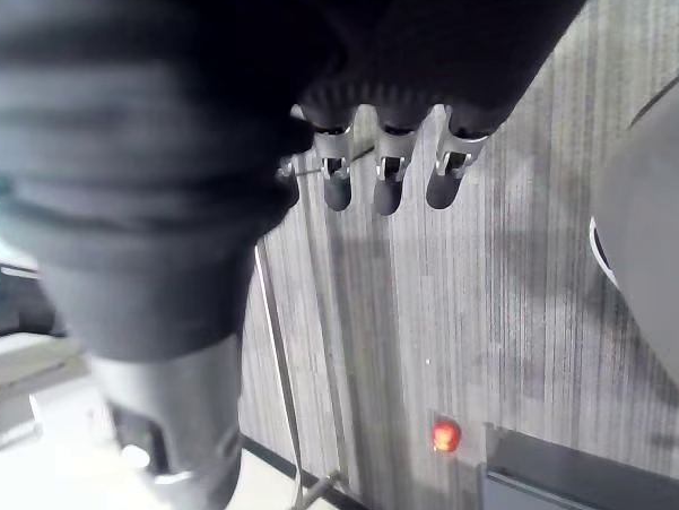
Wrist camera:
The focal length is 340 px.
Question: Is the separation between point (x=329, y=268) and the camera under 40 centimetres? Reply YES or NO.
Answer: NO

Question: What depth does the camera see point (x=185, y=394) at?
Answer: 6.7 centimetres

Question: Would you say point (x=486, y=284) lies more than 30 centimetres from where the camera is? Reply YES or NO.
Answer: YES

Question: Which is closer to where the photo was taken from, point (x=318, y=223) or point (x=490, y=275)?
Answer: point (x=490, y=275)

Question: How far from the camera would you say point (x=497, y=472) is?
Answer: 67.2 centimetres

Question: Estimate the camera's range to point (x=222, y=491).
Answer: 9.2 centimetres

Question: Estimate the distance that separates point (x=490, y=275) and point (x=185, y=394).
Answer: 66.9 centimetres

